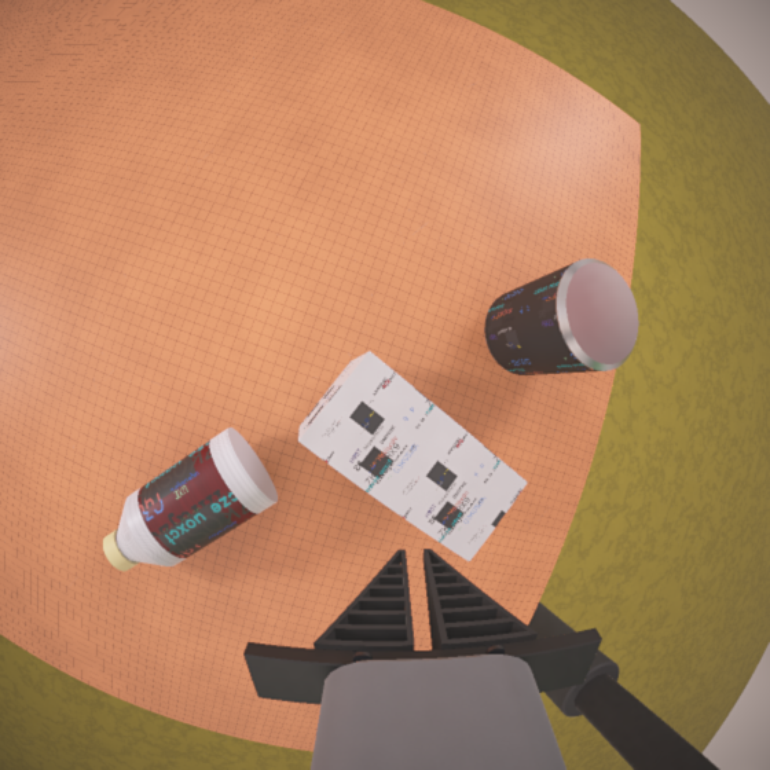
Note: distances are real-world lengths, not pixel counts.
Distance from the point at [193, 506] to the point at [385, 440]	5.0 inches
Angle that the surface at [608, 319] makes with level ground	0°
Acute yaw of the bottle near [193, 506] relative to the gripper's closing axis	32°
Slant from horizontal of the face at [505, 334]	90°
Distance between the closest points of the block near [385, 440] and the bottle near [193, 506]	1.6 inches
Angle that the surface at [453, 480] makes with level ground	0°
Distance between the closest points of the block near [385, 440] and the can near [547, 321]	3.0 inches
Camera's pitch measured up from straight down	12°
